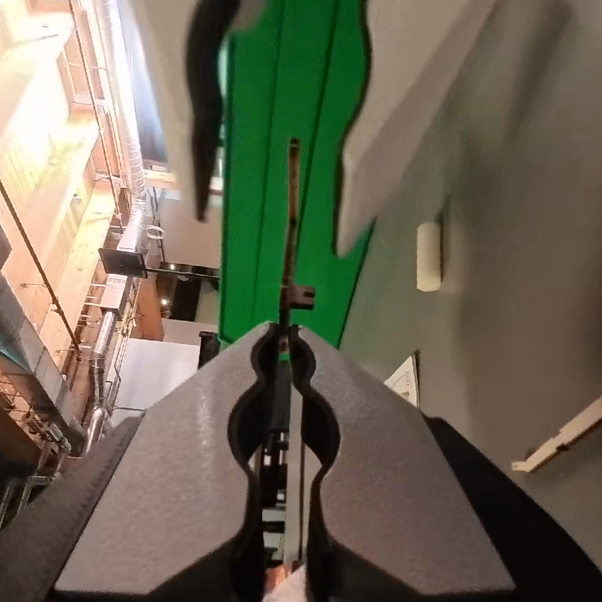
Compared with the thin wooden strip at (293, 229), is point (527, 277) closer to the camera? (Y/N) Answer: Y
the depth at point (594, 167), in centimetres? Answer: Around 11.8cm
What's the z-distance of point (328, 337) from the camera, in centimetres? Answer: Around 39.3cm
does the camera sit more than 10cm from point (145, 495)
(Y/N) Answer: N
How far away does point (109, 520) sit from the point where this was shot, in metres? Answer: Around 0.068m
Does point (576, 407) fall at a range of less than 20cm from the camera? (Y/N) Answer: Y
